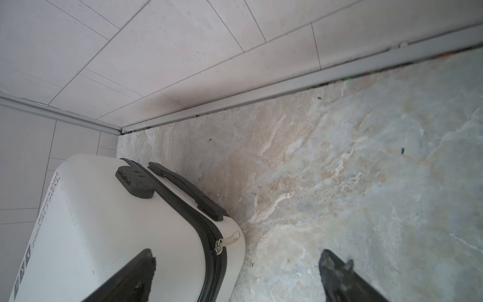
For the gripper to distance itself from the black zipper at pixel 208,232, does it need to move left or right?
Right
quick check: the luggage at pixel 180,222 to the left of gripper? Reply YES or NO.
YES
